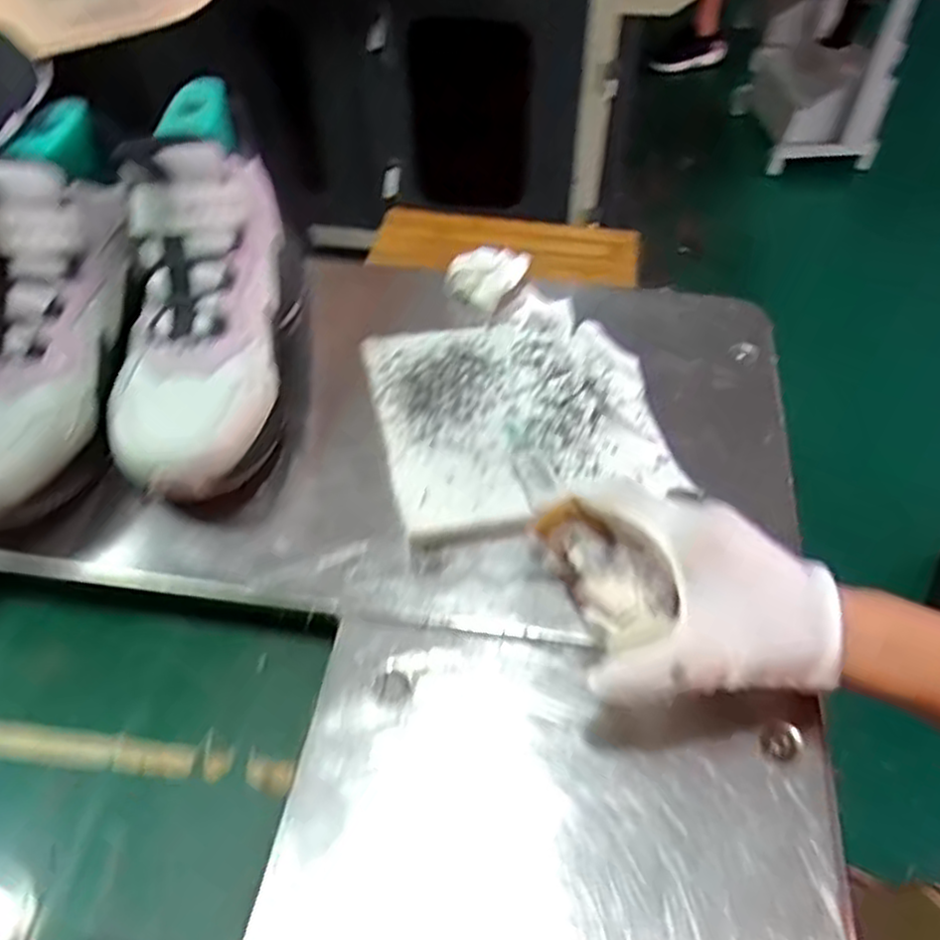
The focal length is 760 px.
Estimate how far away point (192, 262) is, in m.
0.385
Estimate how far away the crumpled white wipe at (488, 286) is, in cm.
55.8
